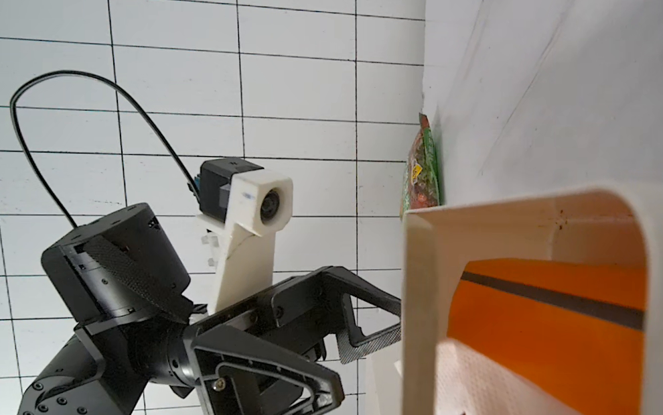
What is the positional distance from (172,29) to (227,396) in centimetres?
61.6

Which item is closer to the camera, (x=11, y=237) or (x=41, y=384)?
(x=41, y=384)

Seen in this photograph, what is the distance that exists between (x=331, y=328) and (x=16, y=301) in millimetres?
642

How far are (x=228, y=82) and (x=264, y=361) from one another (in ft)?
1.876

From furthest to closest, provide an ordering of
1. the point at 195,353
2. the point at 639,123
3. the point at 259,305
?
the point at 259,305 > the point at 195,353 > the point at 639,123

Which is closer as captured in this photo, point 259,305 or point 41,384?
point 259,305

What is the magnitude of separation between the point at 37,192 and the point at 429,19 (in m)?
0.609

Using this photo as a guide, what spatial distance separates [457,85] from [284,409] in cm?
39.0

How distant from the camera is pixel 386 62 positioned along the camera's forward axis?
732mm

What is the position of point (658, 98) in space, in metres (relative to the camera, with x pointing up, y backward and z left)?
(0.044, -0.178, -0.140)

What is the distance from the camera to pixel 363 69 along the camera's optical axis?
2.404 feet

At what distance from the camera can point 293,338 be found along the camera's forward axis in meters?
0.276

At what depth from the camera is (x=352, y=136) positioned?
2.419 ft

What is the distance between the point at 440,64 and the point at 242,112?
12.13 inches

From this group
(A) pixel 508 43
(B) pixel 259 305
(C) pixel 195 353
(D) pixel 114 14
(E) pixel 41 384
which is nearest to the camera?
(C) pixel 195 353

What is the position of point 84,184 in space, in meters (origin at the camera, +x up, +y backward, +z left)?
(0.024, -0.739, 0.349)

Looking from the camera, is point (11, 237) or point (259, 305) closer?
point (259, 305)

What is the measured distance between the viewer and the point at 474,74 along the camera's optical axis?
0.445m

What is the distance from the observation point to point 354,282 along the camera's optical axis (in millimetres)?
296

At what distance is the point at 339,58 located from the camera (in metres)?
0.732

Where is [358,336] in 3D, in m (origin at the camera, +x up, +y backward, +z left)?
(-0.084, -0.305, -0.020)

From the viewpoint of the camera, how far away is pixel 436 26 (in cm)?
62.3

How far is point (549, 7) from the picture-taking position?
0.289 meters
